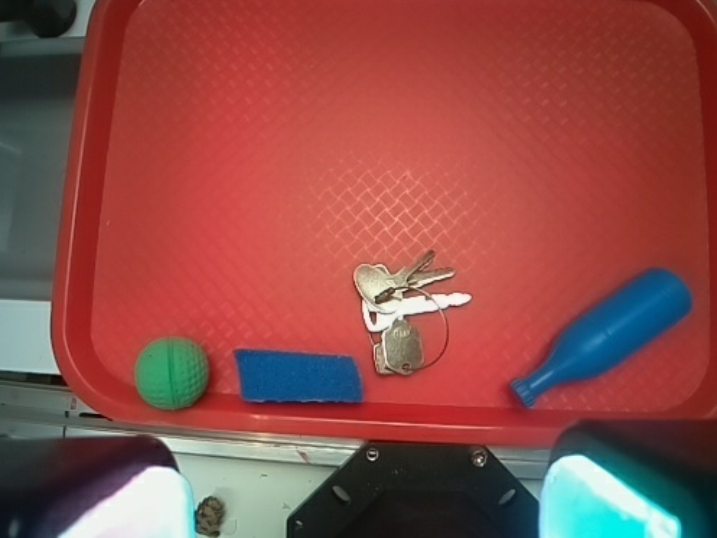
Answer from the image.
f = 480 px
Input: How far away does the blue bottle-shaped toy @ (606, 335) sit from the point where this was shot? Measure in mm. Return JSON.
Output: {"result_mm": 259}
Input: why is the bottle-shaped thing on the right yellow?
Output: it's actually blue, not yellow.
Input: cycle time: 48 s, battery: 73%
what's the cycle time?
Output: the cycle time is 48 s.
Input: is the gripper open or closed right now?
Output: it's open, with a wide gap between the two fingers.
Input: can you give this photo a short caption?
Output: assorted small items on a red tray
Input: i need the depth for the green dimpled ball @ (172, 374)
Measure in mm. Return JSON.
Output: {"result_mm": 255}
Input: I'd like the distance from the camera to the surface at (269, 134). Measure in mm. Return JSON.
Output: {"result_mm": 301}
